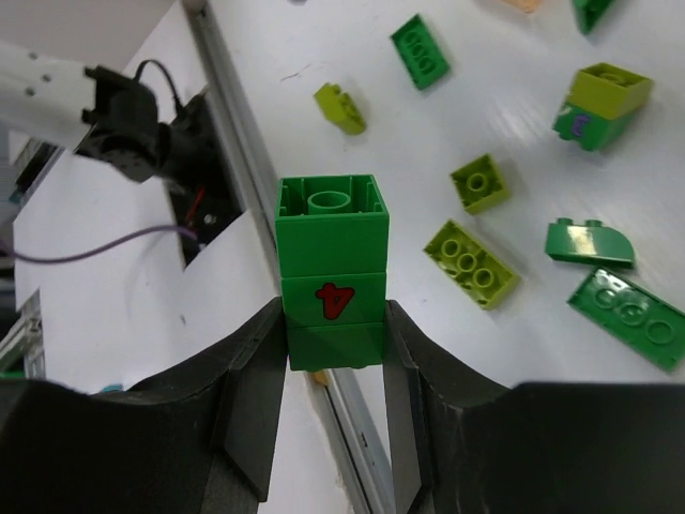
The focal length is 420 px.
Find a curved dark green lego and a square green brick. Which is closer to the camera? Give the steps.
Curved dark green lego: at (591, 243), depth: about 24.4 cm
Square green brick: at (332, 218), depth: about 11.4 cm
Comparison: 11.4 < 24.4
Closer to the camera: square green brick
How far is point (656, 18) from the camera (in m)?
0.27
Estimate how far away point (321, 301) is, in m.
0.13
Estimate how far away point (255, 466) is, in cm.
9.5
